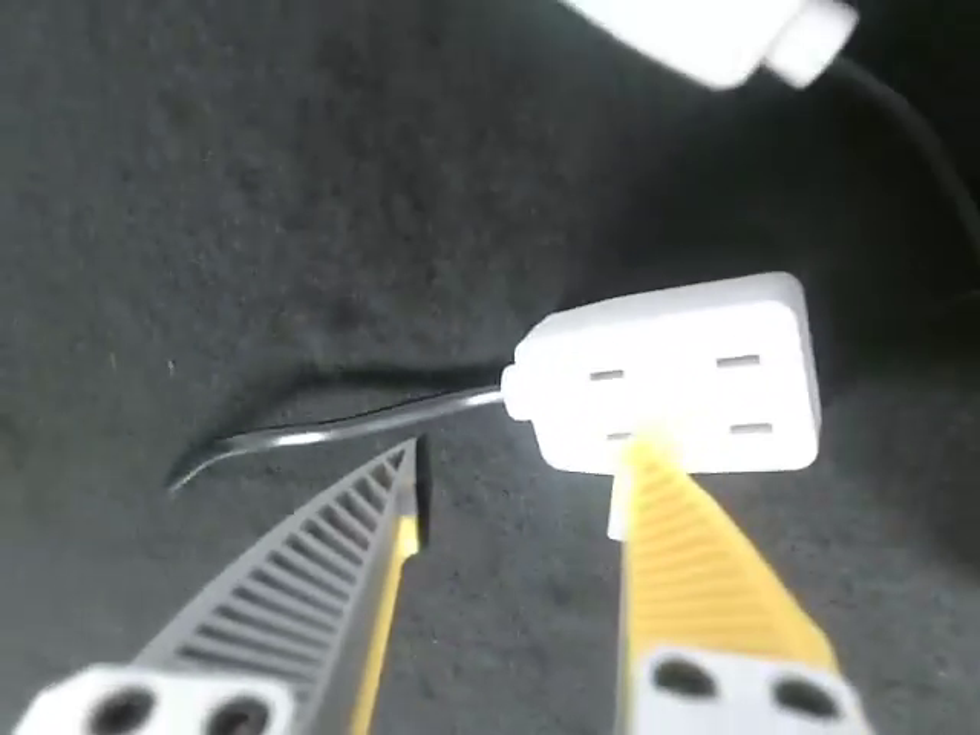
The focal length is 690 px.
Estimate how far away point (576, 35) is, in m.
0.122
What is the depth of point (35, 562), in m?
0.269
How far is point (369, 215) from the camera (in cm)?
15.2
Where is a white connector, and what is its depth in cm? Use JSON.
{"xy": [702, 366], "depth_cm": 10.7}
